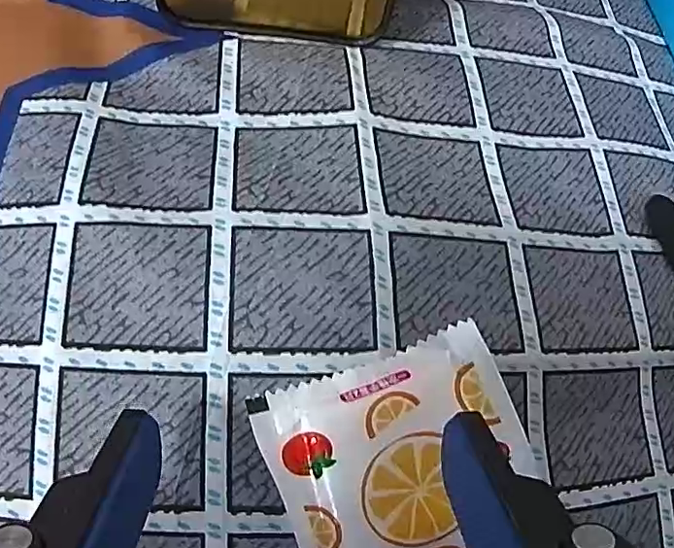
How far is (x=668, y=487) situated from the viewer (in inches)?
5.98

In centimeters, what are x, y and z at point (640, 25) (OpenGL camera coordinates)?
(14.9, 11.9, -24.6)

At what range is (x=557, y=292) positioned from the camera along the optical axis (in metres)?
0.17

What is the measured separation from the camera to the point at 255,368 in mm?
146

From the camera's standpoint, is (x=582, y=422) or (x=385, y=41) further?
(x=385, y=41)

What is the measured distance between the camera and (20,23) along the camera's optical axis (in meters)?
0.18

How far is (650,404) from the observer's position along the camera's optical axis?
162 millimetres

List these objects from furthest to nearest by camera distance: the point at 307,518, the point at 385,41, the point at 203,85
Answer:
the point at 385,41 > the point at 203,85 > the point at 307,518

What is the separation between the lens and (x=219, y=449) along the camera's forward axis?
0.14 metres

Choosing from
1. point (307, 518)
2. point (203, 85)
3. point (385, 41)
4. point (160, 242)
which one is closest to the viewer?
point (307, 518)

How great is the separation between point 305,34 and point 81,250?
10.9 centimetres

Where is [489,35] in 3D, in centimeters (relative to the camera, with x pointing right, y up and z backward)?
(6.0, 9.2, -21.4)

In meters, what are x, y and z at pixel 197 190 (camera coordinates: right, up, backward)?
(-0.039, 0.023, -0.163)

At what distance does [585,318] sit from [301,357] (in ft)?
0.28

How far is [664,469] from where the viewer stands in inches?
6.08

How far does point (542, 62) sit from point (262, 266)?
140mm

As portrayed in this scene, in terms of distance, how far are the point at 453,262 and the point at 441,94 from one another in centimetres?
6.5

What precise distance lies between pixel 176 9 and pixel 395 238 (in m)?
0.11

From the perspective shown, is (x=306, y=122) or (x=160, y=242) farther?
(x=306, y=122)

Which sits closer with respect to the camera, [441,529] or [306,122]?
[441,529]

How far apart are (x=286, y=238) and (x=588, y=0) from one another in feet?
0.64

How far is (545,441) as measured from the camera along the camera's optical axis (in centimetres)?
15.2

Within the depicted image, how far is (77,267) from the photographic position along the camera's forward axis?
0.15m
